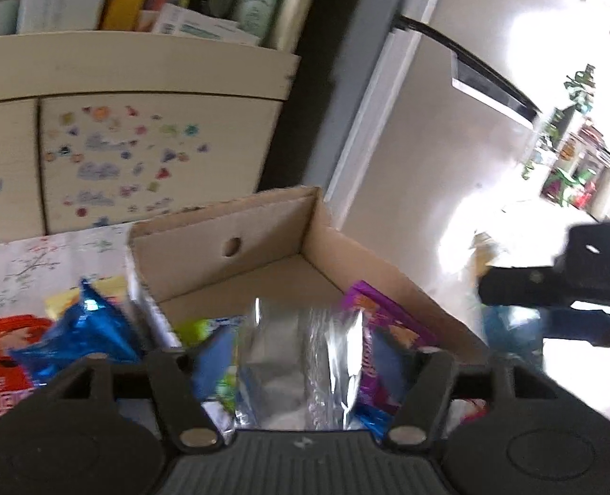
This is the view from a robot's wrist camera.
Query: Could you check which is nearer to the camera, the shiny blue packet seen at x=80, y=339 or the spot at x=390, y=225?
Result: The shiny blue packet seen at x=80, y=339
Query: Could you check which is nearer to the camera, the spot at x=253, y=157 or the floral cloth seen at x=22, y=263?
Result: The floral cloth seen at x=22, y=263
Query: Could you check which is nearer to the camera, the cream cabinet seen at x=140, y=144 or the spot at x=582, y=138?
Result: The cream cabinet seen at x=140, y=144
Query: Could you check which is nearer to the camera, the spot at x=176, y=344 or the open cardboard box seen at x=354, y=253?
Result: The spot at x=176, y=344
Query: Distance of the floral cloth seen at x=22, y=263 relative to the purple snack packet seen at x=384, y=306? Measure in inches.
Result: 13.6 inches
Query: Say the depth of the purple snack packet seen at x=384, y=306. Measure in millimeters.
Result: 300 millimeters
